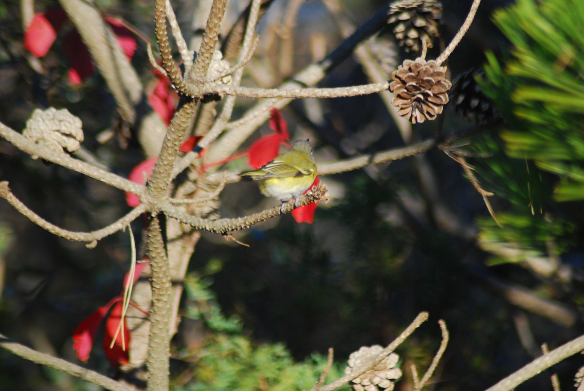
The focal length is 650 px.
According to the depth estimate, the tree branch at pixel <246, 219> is 0.65 m from the camera.
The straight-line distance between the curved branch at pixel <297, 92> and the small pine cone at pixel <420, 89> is 0.12 m.
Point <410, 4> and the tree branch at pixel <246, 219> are 0.37 m apart.
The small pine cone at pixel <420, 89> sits 0.65 m from the camera.
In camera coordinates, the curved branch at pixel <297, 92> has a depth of 0.63 m.
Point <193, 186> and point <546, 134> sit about 0.48 m from each other.
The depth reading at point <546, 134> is 0.67 m.
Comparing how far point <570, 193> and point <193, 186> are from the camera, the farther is point <193, 186>.
